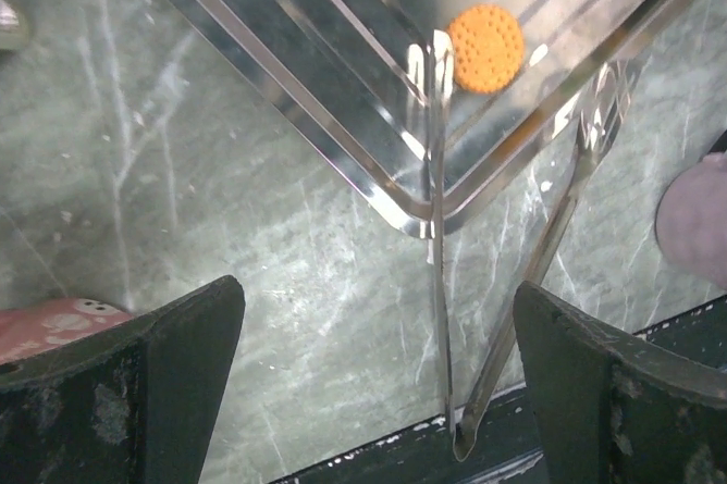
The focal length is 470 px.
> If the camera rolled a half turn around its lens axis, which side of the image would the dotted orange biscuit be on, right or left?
left
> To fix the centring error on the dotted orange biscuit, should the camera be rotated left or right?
right
